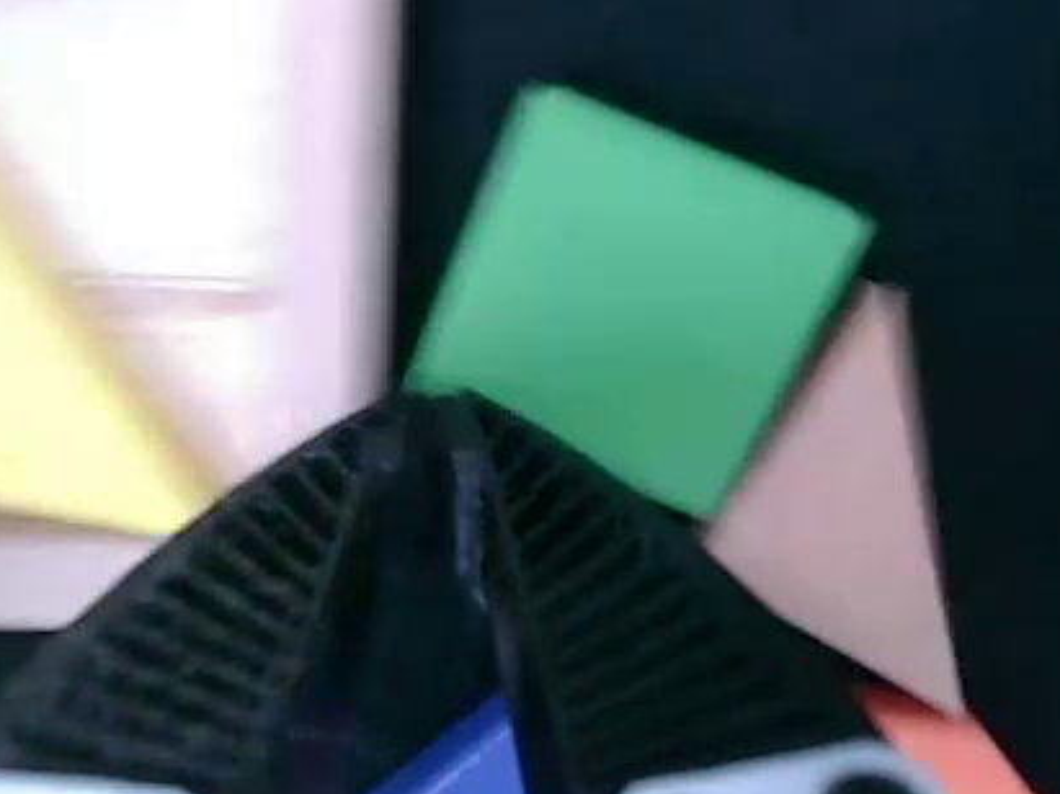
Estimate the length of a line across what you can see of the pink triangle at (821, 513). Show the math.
True span ≈ 2.3 cm
Opposite edges: (708, 530), (928, 498)
Span in the image = √((928 − 708)² + (530 − 498)²) = 222 px
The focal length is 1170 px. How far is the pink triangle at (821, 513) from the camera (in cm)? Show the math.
Distance = focal length × true span / span in the image = 1170 × 2.3 / 222 = 12.1 cm
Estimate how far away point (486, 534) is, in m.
0.11
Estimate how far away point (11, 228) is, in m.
0.12
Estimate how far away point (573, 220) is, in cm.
11.6
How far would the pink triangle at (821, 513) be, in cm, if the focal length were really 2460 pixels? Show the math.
Distance = focal length × true span / span in the image = 2460 × 2.3 / 222 = 25.5 cm
